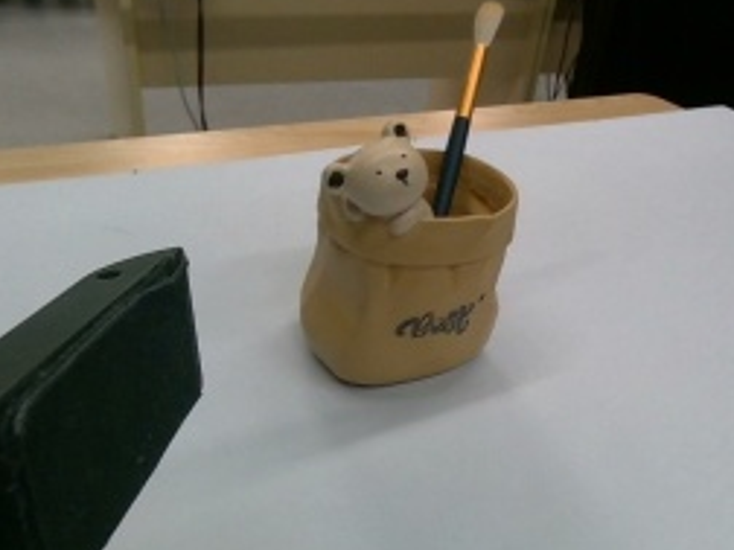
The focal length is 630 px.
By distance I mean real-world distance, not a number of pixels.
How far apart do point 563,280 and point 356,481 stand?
0.570 ft

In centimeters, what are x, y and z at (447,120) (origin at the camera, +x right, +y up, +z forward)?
(7.5, 14.3, 57.9)

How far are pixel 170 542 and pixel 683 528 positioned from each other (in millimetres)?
169

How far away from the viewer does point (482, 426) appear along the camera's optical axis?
245mm

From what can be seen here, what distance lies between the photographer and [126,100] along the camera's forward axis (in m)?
1.61

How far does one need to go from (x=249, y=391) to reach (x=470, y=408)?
0.09 metres

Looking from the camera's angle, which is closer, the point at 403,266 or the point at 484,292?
the point at 403,266

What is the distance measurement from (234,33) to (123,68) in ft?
0.88

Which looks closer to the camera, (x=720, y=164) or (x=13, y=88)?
(x=720, y=164)

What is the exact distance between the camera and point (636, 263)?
0.36 metres

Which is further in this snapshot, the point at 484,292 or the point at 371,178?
the point at 484,292

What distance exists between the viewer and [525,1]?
1.84 metres

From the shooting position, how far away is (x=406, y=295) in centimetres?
23.2

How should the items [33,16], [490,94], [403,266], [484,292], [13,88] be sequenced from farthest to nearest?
[33,16]
[13,88]
[490,94]
[484,292]
[403,266]

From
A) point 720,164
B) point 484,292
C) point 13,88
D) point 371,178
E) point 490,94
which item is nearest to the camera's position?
point 371,178

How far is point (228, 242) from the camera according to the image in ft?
1.12

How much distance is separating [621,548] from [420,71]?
69.77 inches

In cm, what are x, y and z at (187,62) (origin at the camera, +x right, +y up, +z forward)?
(-42.0, 50.7, 154.7)

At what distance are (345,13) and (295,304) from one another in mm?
1507

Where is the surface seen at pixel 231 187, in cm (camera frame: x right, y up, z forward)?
(-8.0, 5.3, 39.4)

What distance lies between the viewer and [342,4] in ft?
5.32

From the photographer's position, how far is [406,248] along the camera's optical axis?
222mm

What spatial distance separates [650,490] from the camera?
22.3cm
